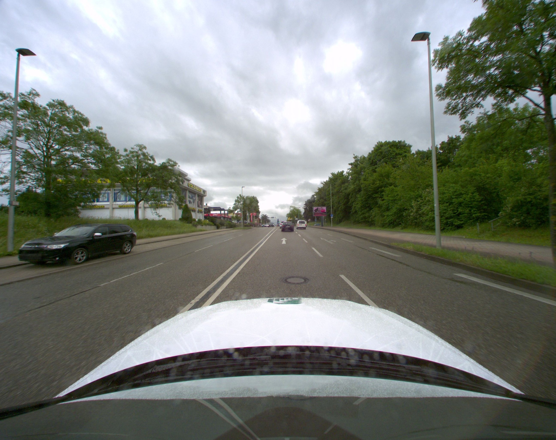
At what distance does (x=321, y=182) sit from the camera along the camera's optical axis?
72696 mm

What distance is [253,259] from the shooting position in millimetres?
8365

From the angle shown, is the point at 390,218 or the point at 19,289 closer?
the point at 19,289

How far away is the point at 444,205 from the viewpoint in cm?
1834

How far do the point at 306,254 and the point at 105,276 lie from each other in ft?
23.5

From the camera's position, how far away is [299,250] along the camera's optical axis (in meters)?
10.6

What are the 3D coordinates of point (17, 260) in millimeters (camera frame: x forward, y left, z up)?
(9275, 11776, -1814)

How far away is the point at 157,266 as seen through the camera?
25.8 ft

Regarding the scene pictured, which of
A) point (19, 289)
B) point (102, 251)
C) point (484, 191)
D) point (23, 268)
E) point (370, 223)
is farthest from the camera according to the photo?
point (370, 223)

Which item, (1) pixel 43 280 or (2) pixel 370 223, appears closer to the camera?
(1) pixel 43 280

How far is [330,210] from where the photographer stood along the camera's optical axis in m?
66.5

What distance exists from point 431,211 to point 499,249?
39.3ft

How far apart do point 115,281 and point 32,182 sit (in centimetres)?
1685

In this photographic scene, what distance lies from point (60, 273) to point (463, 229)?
2425 centimetres

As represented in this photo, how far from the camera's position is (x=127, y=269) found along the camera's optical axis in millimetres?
7500

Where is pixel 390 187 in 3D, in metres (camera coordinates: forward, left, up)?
(31.25, -16.25, 4.57)

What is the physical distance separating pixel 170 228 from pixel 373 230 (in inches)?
1107

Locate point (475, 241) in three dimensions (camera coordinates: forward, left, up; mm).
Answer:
(11518, -10689, -1230)

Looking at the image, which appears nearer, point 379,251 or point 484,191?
point 379,251

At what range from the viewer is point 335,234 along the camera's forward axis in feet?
72.4

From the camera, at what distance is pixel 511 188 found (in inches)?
537

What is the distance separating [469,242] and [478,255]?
17.0 feet

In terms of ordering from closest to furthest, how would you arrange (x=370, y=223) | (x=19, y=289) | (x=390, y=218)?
1. (x=19, y=289)
2. (x=390, y=218)
3. (x=370, y=223)
